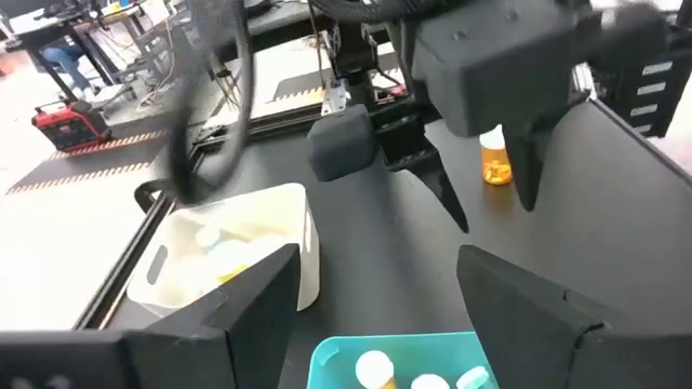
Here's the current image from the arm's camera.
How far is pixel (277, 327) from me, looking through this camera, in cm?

Approximately 8.1 cm

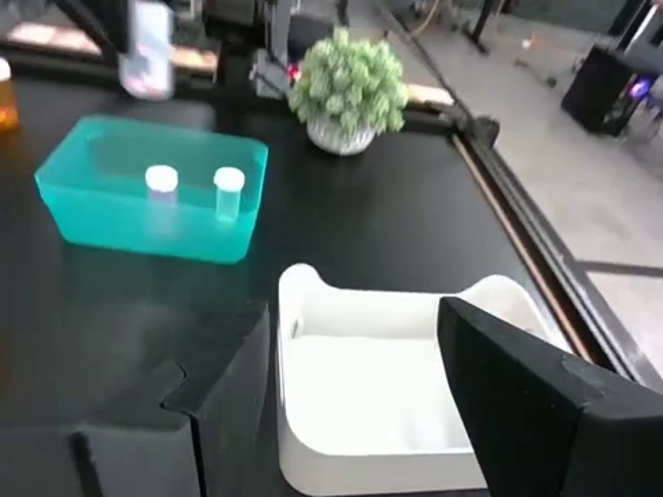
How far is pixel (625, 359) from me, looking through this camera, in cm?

Approximately 41.3 cm

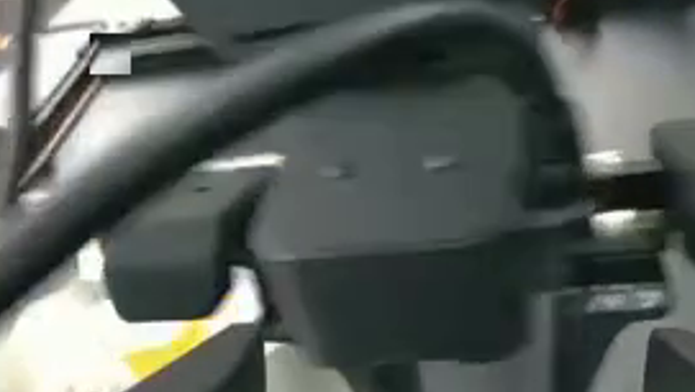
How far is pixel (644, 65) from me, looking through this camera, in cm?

Approximately 59.6 cm

